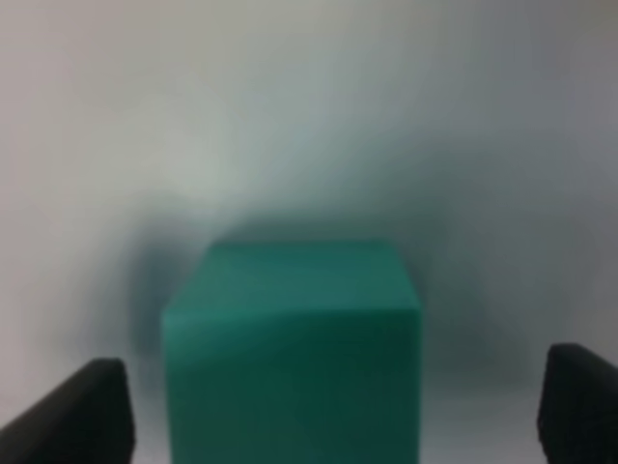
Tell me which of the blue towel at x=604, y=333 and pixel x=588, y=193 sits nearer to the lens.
Not in view
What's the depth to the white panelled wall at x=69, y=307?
Not in view
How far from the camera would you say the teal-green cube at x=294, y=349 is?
100 mm
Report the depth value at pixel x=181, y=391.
101 mm
